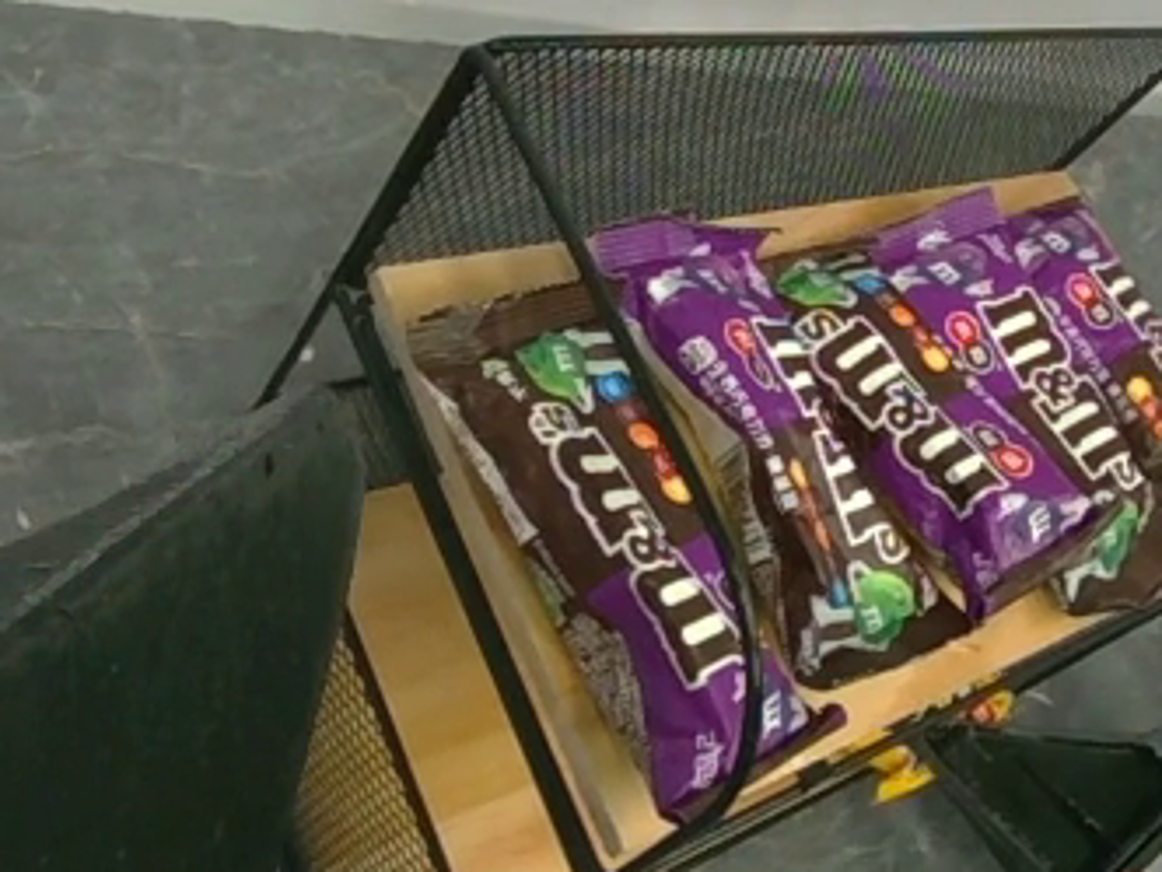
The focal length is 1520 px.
The real width of the dark candy bag near <519, 362> is roughly 4.0cm.
The longest measurement of the dark candy bag near <519, 362> is around 11.3cm.
